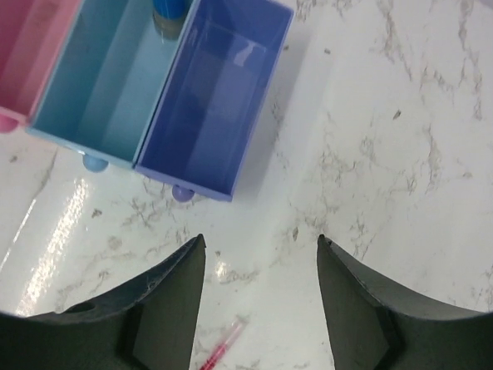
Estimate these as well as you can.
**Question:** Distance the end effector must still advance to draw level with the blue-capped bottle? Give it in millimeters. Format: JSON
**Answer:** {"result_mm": 215}

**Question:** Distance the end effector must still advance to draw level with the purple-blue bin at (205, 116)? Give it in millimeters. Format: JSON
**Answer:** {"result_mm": 187}

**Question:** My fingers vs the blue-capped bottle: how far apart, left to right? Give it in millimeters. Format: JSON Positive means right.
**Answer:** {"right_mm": -77}

